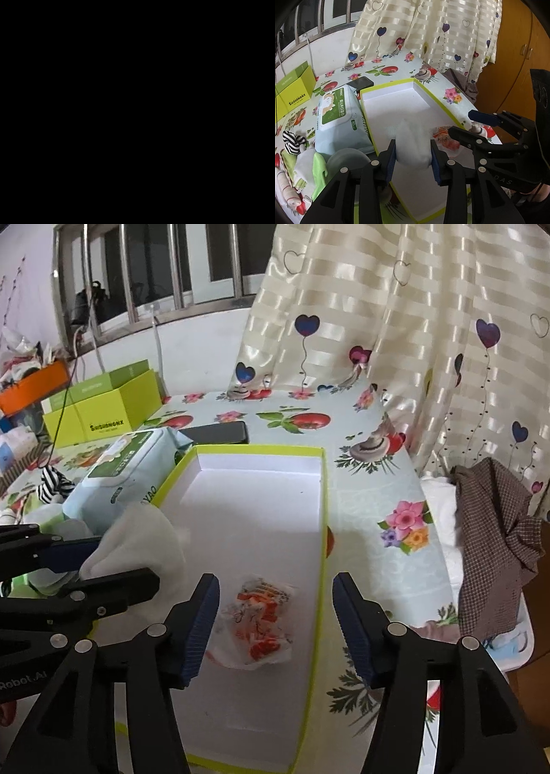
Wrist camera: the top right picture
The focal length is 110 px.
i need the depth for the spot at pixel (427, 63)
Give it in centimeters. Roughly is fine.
34
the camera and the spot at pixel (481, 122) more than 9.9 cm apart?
Yep.
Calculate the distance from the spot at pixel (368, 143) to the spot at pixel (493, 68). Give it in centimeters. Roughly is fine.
95
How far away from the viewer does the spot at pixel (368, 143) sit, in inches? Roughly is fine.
6
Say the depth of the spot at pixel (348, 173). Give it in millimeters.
60
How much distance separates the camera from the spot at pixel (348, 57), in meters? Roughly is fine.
0.37
